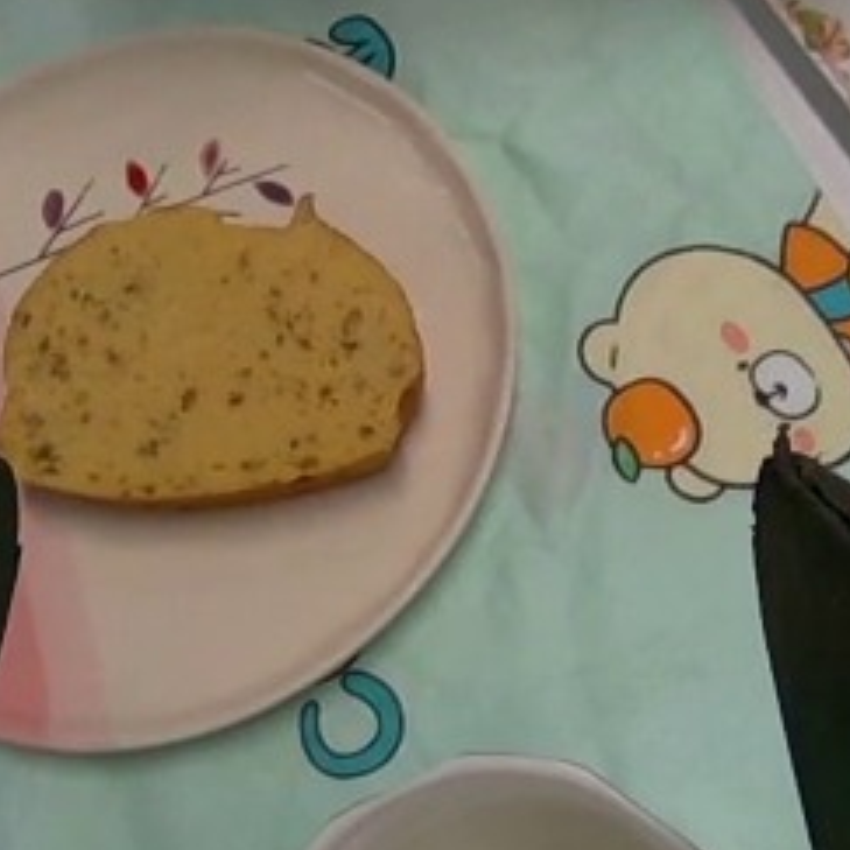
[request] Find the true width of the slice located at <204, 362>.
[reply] Close to 11.1 centimeters.
